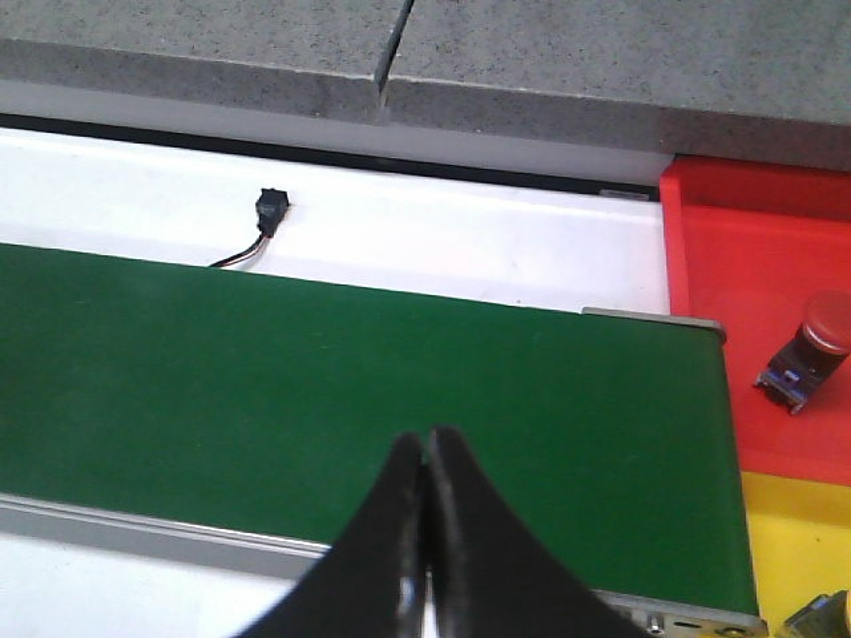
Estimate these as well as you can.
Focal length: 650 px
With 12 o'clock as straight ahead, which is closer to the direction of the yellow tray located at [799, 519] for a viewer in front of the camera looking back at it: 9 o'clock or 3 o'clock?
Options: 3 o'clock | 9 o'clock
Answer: 9 o'clock
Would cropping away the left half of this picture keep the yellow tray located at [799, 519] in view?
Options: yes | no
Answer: yes
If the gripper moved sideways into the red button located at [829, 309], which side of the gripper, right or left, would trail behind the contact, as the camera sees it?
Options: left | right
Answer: left
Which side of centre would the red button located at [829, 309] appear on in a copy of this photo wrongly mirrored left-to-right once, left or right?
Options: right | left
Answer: left
